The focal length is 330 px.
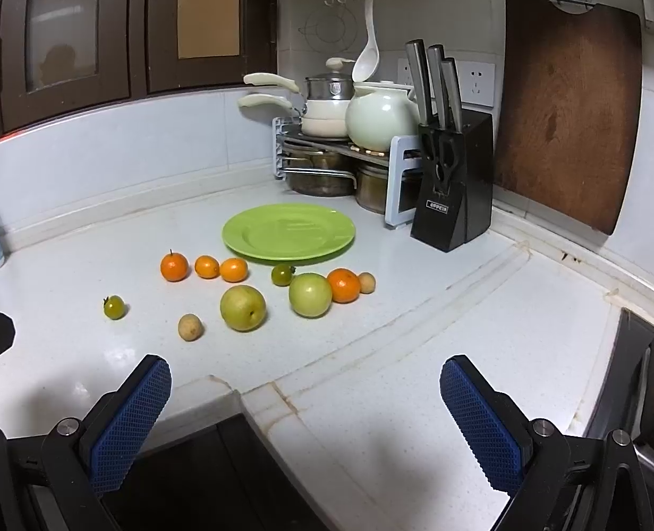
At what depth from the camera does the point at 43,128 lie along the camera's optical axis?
1.440ft

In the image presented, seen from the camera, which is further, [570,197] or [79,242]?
[79,242]

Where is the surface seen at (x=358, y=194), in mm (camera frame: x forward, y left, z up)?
(669, -67, 147)

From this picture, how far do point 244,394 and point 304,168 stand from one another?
1.747 ft

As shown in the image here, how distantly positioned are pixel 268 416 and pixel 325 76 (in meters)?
0.667

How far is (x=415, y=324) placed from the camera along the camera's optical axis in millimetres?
362

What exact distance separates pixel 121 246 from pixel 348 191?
0.494 m

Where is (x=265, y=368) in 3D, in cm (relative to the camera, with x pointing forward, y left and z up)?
(30.0, 5.8, -10.0)

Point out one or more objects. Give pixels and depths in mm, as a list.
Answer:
- green apple [311, 295]: 347 mm
- wooden cutting board [567, 112]: 386 mm
- knife block [453, 191]: 478 mm
- green plate [288, 233]: 547 mm
- teapot [379, 117]: 515 mm
- yellow-green pear [243, 307]: 322 mm

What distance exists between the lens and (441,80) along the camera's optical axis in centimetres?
37.7

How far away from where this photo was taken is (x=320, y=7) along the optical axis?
627 mm

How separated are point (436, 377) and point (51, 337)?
0.449 m

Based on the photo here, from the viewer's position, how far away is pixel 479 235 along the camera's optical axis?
574 mm

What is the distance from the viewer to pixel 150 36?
53.6 cm

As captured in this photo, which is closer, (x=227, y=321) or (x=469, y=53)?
(x=227, y=321)

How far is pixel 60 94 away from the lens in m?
0.470

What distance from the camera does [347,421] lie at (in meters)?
0.252

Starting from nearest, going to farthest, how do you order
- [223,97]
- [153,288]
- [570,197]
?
[153,288]
[570,197]
[223,97]
